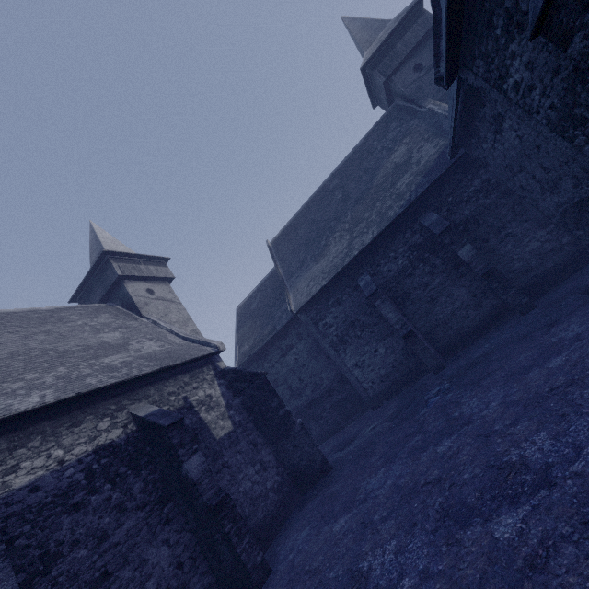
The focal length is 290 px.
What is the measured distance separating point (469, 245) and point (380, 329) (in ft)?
19.0

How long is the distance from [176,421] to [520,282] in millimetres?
14820

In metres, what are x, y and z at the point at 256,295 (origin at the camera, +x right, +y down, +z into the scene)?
(-3.01, 0.11, 23.23)

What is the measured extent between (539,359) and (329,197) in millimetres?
15098

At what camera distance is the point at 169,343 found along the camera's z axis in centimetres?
1360

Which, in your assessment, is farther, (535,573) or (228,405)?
(228,405)

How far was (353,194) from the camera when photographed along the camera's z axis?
18078 millimetres

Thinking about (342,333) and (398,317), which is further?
(342,333)

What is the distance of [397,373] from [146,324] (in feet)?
43.3

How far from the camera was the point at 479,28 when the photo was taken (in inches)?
235

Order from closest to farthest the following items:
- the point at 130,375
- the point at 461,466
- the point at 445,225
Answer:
the point at 461,466, the point at 130,375, the point at 445,225

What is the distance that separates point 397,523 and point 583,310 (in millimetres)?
7942

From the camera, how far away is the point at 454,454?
664cm

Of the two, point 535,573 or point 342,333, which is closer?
point 535,573

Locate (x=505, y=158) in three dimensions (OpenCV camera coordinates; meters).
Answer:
(7.64, -4.91, 10.66)

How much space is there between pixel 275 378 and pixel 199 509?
37.4 ft

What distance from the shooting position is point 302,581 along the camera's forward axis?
6.46m

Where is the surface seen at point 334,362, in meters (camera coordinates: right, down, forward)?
(2.31, 3.90, 16.97)

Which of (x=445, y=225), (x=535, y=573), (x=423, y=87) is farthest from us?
(x=423, y=87)

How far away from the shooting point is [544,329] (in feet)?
30.6

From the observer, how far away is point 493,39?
587 cm

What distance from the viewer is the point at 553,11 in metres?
3.42

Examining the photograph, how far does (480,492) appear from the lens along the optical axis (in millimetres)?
4996
